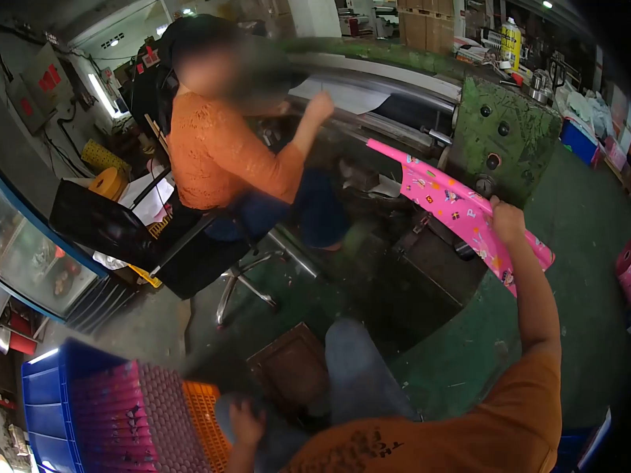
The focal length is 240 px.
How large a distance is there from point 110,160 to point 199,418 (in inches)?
111.97

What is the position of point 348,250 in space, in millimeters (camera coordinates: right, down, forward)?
(148, 63, 1065)

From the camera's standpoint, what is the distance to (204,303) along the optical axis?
1.246 metres

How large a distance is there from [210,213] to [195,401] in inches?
30.32

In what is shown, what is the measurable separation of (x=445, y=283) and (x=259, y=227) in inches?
24.38

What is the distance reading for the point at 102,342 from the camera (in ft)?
3.512

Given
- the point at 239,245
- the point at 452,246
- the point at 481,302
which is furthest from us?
the point at 481,302

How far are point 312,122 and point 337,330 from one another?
0.580m

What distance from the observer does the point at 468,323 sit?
1.011m

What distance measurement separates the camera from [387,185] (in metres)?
1.402

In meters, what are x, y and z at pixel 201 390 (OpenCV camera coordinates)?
(-0.480, 0.686, 0.817)

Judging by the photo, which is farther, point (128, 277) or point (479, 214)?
point (128, 277)

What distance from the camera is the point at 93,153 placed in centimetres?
171.8

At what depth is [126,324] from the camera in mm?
1221

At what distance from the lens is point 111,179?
1410 millimetres

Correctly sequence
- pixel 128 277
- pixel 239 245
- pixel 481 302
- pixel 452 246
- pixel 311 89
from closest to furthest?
pixel 452 246 < pixel 239 245 < pixel 311 89 < pixel 481 302 < pixel 128 277

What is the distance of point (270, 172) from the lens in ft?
1.868

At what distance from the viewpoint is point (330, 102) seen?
2.110 feet

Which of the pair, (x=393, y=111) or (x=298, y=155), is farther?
(x=393, y=111)

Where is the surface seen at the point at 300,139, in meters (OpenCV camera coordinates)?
(-0.035, -0.259, 0.612)

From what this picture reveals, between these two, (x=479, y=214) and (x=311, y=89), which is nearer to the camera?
(x=479, y=214)

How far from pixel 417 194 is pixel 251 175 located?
1.485 ft

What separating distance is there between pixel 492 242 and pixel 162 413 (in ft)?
3.204
